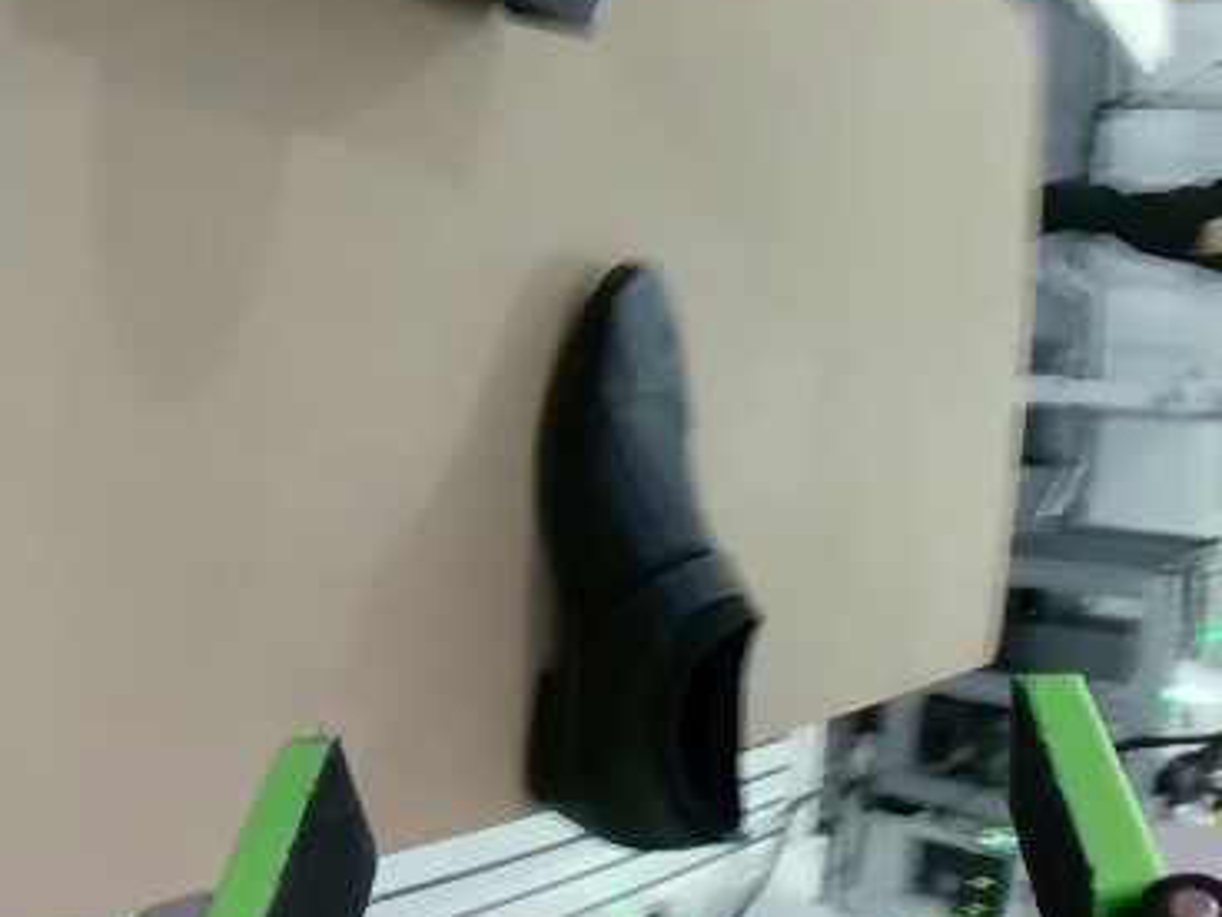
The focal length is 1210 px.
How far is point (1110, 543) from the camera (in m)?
2.814
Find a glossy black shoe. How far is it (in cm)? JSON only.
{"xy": [639, 709], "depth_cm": 50.9}
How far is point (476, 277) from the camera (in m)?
0.511
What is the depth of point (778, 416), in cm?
71.9
